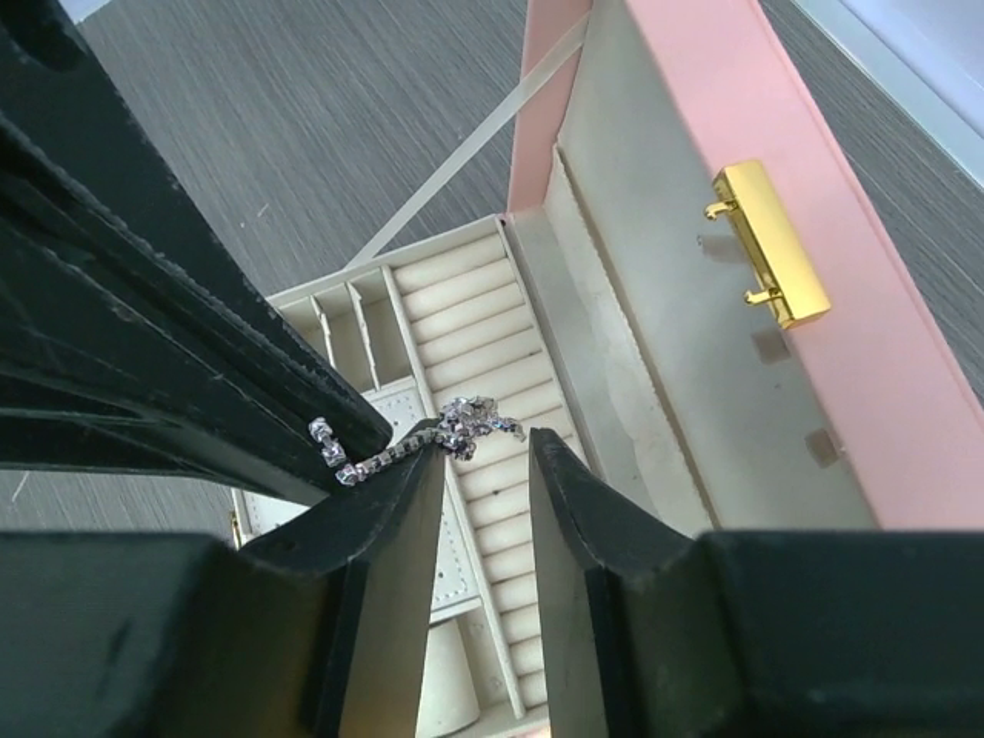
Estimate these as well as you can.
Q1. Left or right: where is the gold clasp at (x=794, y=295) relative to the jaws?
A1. right

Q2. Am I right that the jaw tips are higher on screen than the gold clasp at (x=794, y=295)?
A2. no

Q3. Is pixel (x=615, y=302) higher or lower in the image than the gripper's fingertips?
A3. higher

